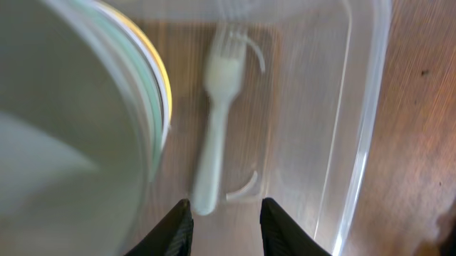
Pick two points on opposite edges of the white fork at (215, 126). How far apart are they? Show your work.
Physical size ≈ 17.2 cm
Opposite edges: (203, 214), (231, 24)
Size in pixels = √((231 − 203)² + (214 − 24)²) = 192 px
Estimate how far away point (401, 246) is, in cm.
26.2
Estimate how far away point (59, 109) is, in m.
0.18
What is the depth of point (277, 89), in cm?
18.9
